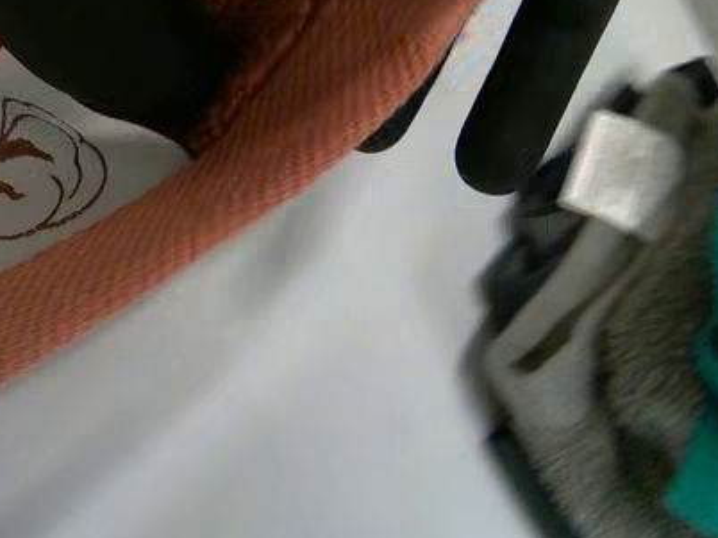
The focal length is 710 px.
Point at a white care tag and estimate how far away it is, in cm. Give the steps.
Location: (626, 176)
Edge pixels: (575, 154), (672, 191)
Size in the image = sqrt((672 - 575)^2 + (191 - 154)^2) = 104 px
Actual size: about 3.5 cm
Depth = focal length * actual size / size in the image = 710 * 3.5 / 104 = 23.9 cm
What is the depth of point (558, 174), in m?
0.284
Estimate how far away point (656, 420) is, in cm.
19.1
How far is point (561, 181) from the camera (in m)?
0.274
